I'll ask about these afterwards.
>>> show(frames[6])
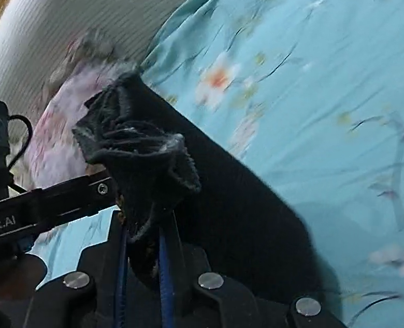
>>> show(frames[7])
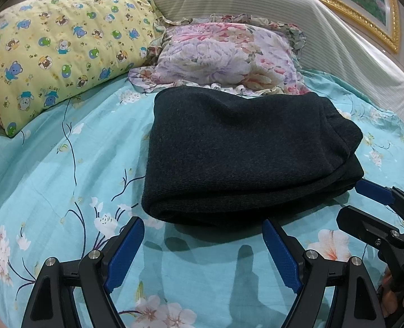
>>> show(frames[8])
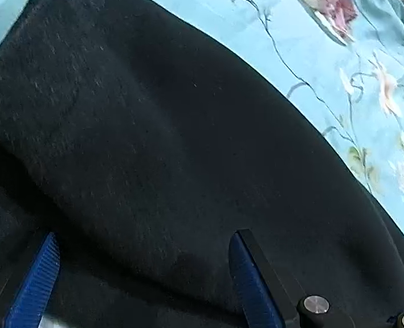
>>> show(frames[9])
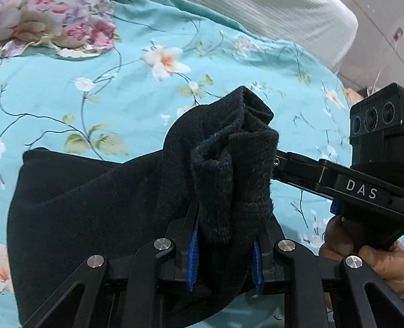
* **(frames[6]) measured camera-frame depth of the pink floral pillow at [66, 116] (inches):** 24.8
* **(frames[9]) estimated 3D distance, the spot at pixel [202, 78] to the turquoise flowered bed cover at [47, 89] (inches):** 11.3
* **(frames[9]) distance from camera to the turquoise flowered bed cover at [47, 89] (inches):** 10.2
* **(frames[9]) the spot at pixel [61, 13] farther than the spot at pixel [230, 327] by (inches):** 3.7
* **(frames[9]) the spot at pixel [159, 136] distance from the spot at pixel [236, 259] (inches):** 9.3
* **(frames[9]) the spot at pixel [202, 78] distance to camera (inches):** 16.5
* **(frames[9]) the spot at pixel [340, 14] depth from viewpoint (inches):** 23.3
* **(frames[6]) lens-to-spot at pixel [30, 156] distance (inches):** 28.6
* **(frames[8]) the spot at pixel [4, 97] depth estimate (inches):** 4.1
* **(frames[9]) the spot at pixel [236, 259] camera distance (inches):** 3.8
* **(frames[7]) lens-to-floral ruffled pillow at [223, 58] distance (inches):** 13.9
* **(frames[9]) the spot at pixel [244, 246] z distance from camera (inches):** 3.6
